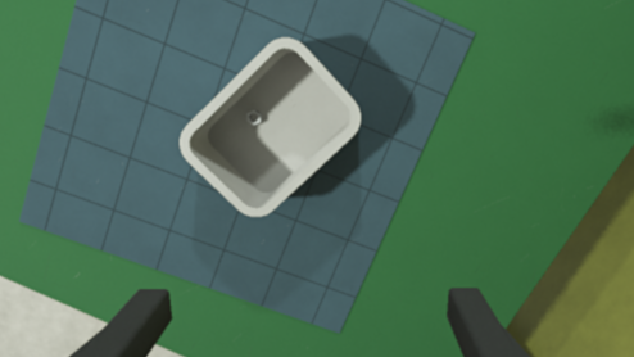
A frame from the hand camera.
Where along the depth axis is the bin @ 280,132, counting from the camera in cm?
Estimated at 43.0 centimeters.

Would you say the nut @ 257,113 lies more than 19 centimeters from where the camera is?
Yes

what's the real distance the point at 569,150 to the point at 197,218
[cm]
I'd say 39.7 centimeters.

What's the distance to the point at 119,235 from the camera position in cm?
About 46.6 centimeters.

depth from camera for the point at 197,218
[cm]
That's 45.8 centimeters.

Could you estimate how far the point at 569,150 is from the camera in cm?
The camera is 42.3 centimeters from the point at 569,150.

